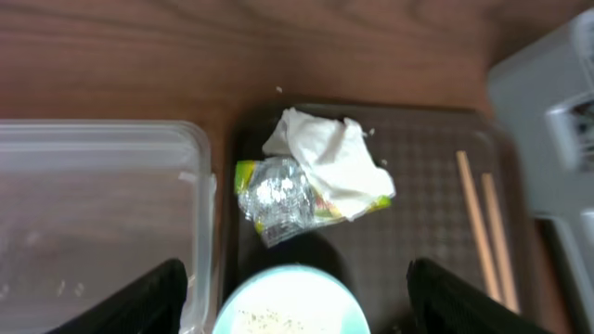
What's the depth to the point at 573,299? approximately 29.1 cm
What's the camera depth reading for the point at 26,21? approximately 29.3 cm
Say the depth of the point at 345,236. approximately 28.5 cm
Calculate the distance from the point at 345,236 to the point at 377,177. approximately 6.3 cm
